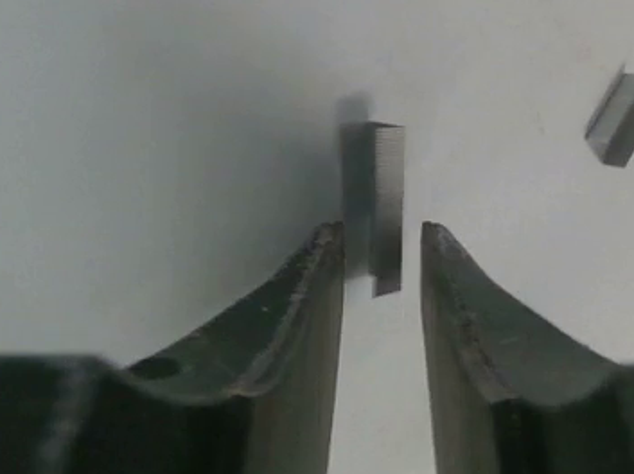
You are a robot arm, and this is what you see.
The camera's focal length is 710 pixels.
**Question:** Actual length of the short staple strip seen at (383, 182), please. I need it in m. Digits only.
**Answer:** 0.042

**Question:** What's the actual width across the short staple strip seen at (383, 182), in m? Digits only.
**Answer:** 0.013

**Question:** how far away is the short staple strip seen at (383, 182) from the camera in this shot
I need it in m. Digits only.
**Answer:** 0.155

